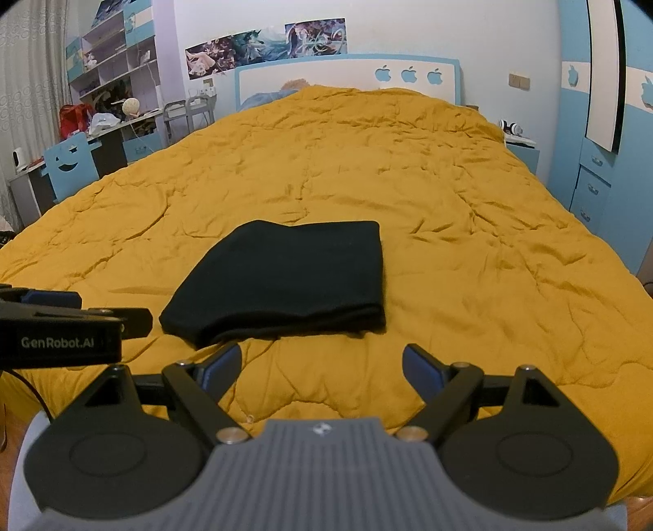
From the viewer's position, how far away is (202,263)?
0.373 m

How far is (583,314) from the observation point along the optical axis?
0.851 ft

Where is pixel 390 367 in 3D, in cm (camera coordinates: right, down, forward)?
(5.3, 7.2, 23.0)

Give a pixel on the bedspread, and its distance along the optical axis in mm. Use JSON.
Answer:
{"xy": [469, 228], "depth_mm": 459}

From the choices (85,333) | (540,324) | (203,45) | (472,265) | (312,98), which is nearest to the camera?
(85,333)

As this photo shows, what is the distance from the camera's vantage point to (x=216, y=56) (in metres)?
1.718

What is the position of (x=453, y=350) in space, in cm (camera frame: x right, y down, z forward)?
(11.1, 6.4, 23.9)

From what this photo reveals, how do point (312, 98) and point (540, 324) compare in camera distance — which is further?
point (312, 98)

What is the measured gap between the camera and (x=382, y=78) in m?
1.629

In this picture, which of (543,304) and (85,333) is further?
(543,304)

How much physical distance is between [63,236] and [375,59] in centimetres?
191.0

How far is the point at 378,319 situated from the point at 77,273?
1.590 ft

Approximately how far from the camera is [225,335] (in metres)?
0.266

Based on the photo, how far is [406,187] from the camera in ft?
2.001

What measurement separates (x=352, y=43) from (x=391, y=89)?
0.488 metres

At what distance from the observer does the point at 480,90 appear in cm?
156.4

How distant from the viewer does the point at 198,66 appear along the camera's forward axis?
1.774 meters

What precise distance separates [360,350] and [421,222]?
31.1cm
